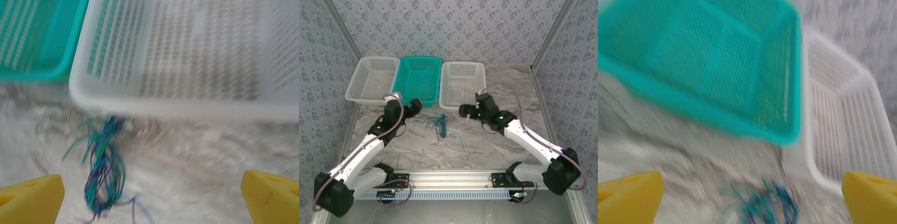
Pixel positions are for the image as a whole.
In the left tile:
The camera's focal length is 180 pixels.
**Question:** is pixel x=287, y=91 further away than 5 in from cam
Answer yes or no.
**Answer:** Yes.

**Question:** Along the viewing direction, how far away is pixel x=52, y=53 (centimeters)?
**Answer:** 42.2 cm.

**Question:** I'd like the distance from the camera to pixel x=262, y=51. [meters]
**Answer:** 0.241 m.

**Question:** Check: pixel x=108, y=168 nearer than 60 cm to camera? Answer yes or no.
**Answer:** Yes.

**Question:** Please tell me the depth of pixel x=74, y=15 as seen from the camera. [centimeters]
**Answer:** 42.6 cm.

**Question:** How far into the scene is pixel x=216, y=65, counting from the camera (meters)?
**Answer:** 0.261 m.

